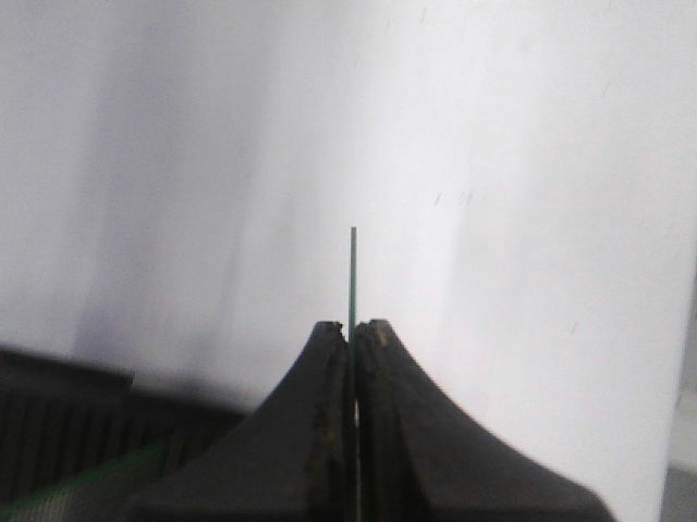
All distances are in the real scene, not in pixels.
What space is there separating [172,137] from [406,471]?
0.260m

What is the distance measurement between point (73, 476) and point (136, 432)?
1.33 inches

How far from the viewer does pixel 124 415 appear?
9.82 inches

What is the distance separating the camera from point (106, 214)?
0.290 metres

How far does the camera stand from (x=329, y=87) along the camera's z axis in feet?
0.953

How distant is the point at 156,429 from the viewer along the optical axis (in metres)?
0.247

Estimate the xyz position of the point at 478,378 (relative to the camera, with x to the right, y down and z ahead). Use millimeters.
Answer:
(68, 74, 280)

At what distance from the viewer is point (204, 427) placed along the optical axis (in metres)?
0.253

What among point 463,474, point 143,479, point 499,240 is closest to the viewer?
point 463,474

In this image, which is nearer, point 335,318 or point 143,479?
point 143,479

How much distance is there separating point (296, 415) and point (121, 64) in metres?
0.271

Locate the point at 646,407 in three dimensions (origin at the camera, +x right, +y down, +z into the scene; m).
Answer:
(0.153, 0.088, 0.277)

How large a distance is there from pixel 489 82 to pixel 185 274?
193 mm

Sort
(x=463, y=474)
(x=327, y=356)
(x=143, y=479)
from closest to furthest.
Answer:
(x=463, y=474), (x=327, y=356), (x=143, y=479)

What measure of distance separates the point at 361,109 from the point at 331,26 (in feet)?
0.157

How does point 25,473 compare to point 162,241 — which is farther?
point 162,241

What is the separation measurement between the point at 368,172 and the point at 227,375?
0.132 meters

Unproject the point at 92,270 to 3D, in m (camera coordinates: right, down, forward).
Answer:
(-0.138, 0.018, 0.288)

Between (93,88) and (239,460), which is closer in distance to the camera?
(239,460)

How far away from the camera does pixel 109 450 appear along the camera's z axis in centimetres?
24.4

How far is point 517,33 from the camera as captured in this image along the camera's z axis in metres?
0.288

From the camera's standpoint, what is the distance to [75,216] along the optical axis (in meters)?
0.290

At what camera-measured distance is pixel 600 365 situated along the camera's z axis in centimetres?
27.9
